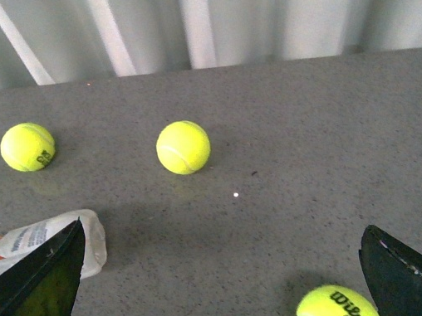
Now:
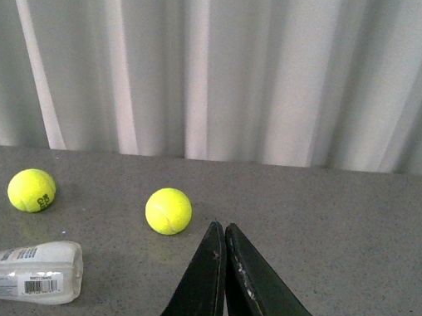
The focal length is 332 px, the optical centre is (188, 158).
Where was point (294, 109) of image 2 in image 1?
out of view
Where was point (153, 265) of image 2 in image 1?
[177, 212]
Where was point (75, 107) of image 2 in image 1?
[49, 32]
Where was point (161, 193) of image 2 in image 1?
[171, 130]
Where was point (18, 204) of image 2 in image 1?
[18, 167]
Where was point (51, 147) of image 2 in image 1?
[39, 83]
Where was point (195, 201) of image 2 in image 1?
[212, 123]
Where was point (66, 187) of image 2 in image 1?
[66, 132]
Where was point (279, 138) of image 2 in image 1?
[302, 25]
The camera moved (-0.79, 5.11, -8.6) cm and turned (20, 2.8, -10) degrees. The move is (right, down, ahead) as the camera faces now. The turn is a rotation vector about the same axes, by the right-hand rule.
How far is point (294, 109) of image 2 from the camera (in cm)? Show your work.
Same point in image 1: out of view, so can't triangulate
Estimated depth ≈ 60.2 cm
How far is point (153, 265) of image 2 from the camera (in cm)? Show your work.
Same point in image 1: (177, 212)
Lens distortion: small
Without the rotation = (177, 212) rotated by (-20, -2.8, 10) degrees = (137, 339)
Disparity in y = 339 − 265 = 74 px
Pixels from centre = 339 − 158 = 181 px
Depth = (focal length × move down − pixels from centre × move ahead) / disparity = (332 × 5.11 − 181 × (-8.6)) / 74 = (1696.52 − (-1556.6)) / 74 = 3253.12 / 74 = 44.0 cm
